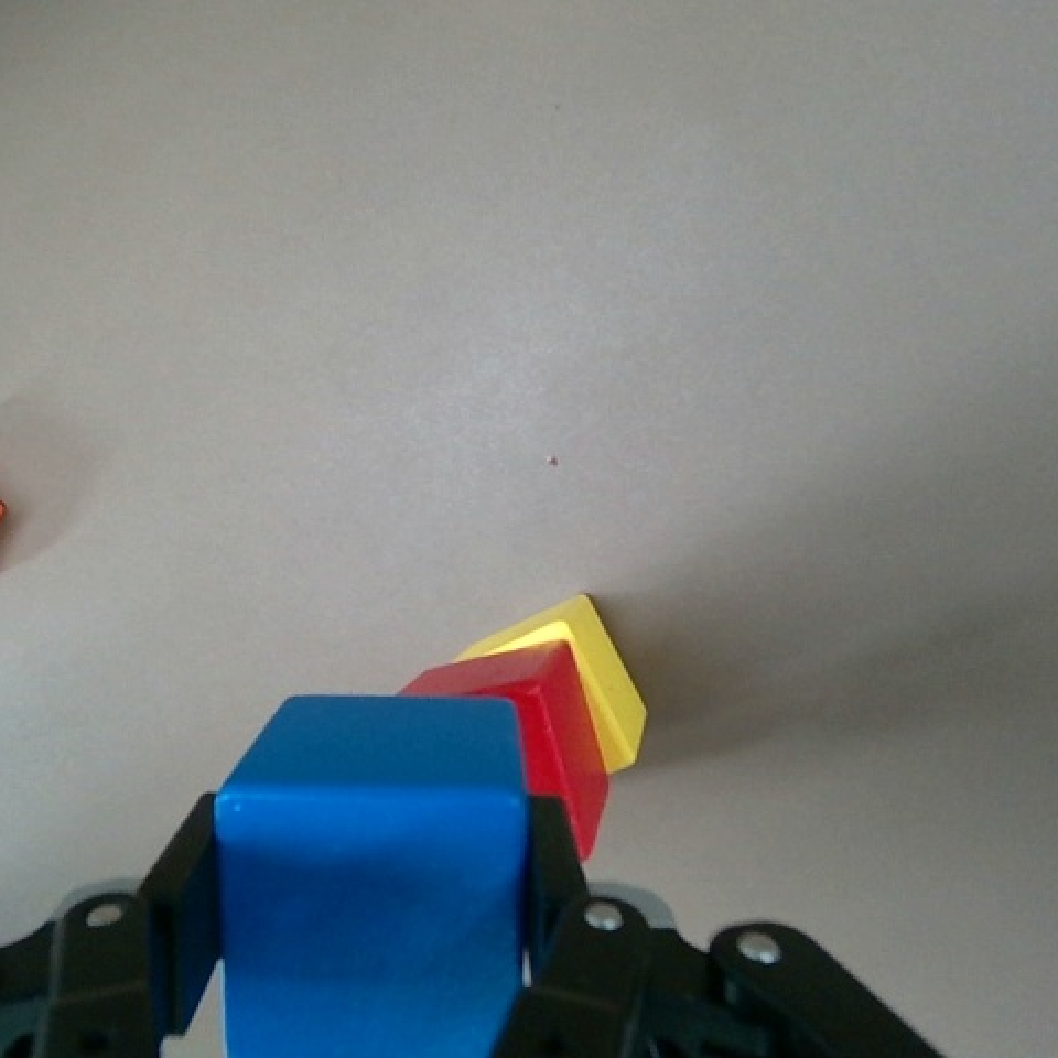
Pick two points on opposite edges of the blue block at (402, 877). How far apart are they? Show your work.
Actual span ≈ 4.7 cm
Endpoints: (221, 877), (521, 877)
Apparent span = 521 − 221 = 300 px
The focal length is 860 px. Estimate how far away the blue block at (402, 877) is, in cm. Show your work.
Depth = focal length × actual span / apparent span = 860 × 4.7 / 300 = 13.5 cm
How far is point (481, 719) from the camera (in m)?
0.164
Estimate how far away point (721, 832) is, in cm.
30.3
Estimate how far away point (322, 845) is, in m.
0.134
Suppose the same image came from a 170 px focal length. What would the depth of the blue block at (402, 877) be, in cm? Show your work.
Depth = focal length × actual span / apparent span = 170 × 4.7 / 300 = 2.7 cm
